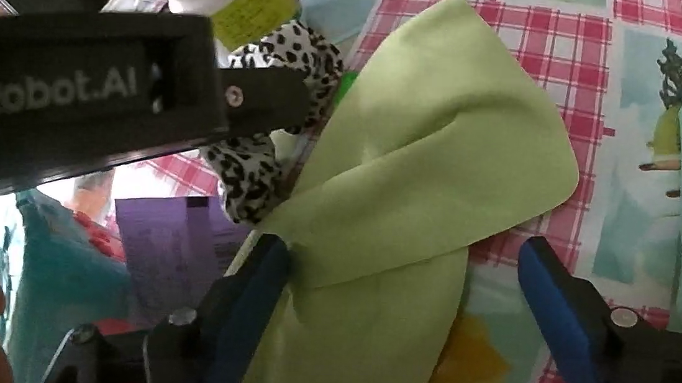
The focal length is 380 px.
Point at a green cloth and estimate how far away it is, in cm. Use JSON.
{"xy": [423, 147], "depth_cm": 11.5}
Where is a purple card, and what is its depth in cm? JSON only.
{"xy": [168, 246], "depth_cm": 12.4}
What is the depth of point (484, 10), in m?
0.180
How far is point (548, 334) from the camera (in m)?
0.083
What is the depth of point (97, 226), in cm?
13.6
